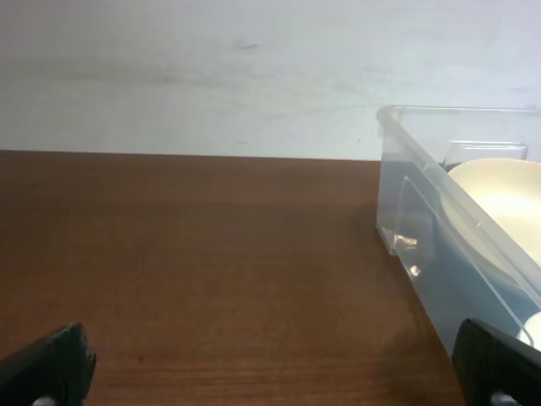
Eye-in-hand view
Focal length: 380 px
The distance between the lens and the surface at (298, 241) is 42.8 cm.
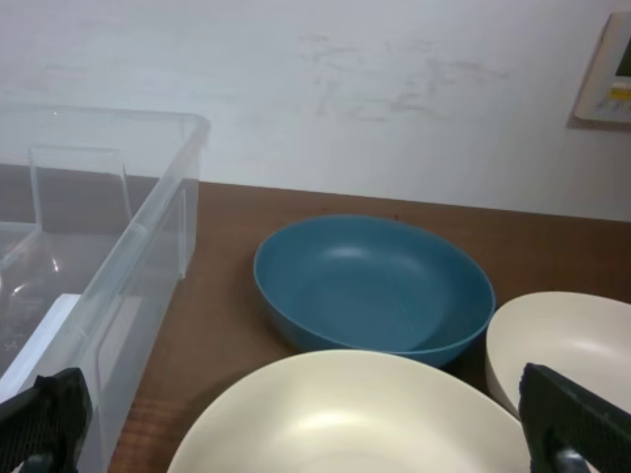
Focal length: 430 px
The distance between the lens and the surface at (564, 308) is 36.0 cm.
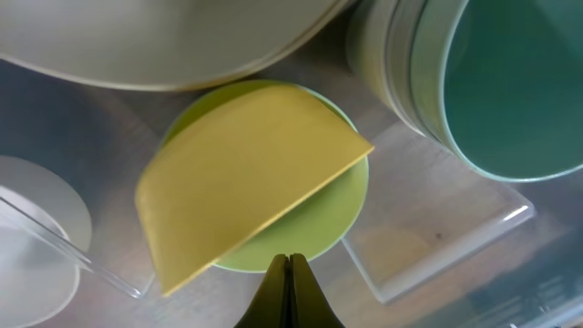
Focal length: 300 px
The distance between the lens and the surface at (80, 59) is 12.4 cm.
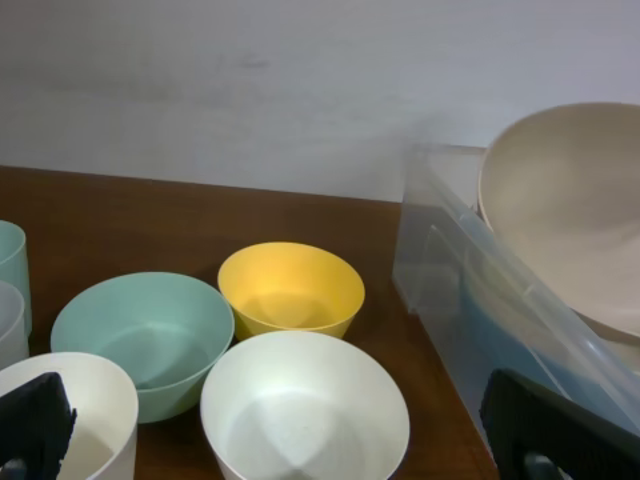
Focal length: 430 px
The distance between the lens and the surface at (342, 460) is 26.5 cm.
